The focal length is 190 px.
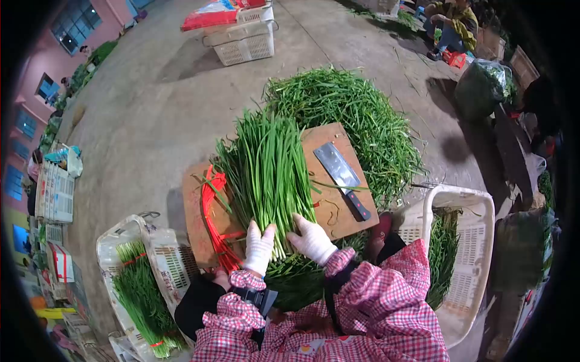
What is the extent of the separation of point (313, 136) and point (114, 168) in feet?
4.250

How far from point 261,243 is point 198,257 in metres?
0.298

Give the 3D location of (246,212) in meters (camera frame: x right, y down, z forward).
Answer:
(-0.106, 0.100, 0.512)

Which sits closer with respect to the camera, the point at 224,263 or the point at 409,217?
the point at 224,263

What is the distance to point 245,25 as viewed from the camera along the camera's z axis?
836mm

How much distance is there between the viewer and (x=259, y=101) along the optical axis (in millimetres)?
1043

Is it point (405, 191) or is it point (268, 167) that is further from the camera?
point (405, 191)

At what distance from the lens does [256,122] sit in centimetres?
54.8

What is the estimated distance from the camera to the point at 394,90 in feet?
3.277

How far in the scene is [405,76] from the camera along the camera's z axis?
103.1 centimetres

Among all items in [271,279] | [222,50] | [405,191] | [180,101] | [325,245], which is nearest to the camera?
[325,245]

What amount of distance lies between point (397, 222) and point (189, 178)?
86.9 cm

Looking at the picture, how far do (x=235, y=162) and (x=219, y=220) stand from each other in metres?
0.194

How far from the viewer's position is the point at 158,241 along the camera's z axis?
25.24 inches

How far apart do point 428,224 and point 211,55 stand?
176.2 cm

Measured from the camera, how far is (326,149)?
590 millimetres

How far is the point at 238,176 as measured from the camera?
0.544 metres

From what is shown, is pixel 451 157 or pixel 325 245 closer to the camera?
pixel 325 245

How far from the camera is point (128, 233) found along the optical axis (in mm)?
717

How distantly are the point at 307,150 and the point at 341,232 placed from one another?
0.280m

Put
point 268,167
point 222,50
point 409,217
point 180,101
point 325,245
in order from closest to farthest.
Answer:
point 325,245
point 268,167
point 409,217
point 222,50
point 180,101

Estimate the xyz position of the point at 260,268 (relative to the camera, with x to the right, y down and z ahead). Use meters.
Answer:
(-0.050, 0.199, 0.366)

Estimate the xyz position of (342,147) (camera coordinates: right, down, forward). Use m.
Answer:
(0.195, -0.097, 0.594)
